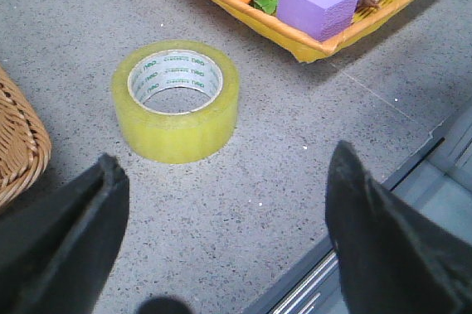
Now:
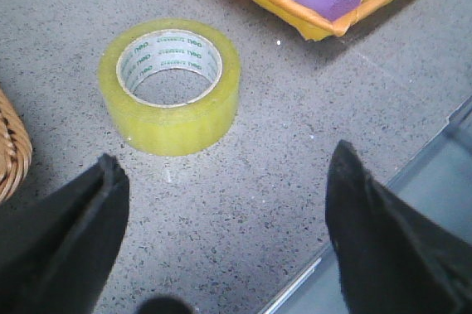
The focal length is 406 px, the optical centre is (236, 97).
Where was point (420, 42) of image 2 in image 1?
[404, 66]
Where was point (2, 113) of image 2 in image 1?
[25, 116]
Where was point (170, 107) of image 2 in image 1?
[175, 114]
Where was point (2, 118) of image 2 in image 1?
[25, 119]
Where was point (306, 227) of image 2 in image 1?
[300, 227]
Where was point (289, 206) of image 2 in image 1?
[284, 209]
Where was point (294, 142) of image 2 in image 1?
[289, 152]
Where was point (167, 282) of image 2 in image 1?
[169, 274]
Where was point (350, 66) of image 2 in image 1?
[340, 86]
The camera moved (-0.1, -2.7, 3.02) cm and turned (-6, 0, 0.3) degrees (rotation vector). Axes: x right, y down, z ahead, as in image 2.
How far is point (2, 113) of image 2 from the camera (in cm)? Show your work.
In image 1: (25, 116)
Lens distortion: small
Without the rotation = (25, 116) rotated by (6, 0, -0.3) degrees = (25, 75)
Shift in y = 75 - 113 = -38 px
Pixels from centre = 75 - 97 = -22 px
Depth = (focal length × move down - pixels from centre × move ahead) / shift = (406 × (-2.7) - (-22) × 3.02) / (-38) = (-1096.2 - (-66.44)) / (-38) = -1029.76 / (-38) = 27.1 cm
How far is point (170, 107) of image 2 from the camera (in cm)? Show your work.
In image 1: (175, 114)
Lens distortion: small
Without the rotation = (175, 114) rotated by (6, 0, -0.3) degrees = (175, 72)
Shift in y = 72 - 107 = -35 px
Pixels from centre = 72 - 97 = -25 px
Depth = (focal length × move down - pixels from centre × move ahead) / shift = (406 × (-2.7) - (-25) × 3.02) / (-35) = (-1096.2 - (-75.5)) / (-35) = -1020.7 / (-35) = 29.2 cm
